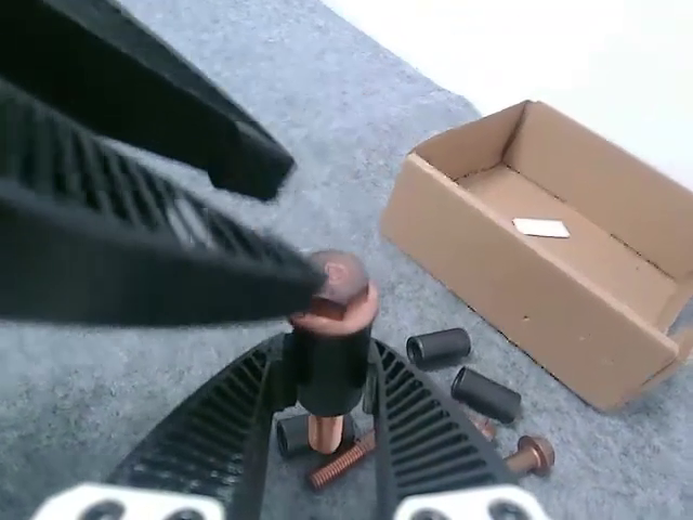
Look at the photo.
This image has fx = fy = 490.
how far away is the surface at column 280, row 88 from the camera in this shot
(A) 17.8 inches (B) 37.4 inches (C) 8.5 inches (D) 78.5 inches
A
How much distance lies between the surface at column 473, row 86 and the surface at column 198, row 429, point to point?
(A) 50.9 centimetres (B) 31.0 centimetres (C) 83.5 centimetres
A
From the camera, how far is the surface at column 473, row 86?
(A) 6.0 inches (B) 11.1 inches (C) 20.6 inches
C
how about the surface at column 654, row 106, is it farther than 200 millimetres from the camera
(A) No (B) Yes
B
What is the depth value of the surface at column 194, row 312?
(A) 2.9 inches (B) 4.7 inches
A
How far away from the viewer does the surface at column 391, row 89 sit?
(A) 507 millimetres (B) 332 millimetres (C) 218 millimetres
A
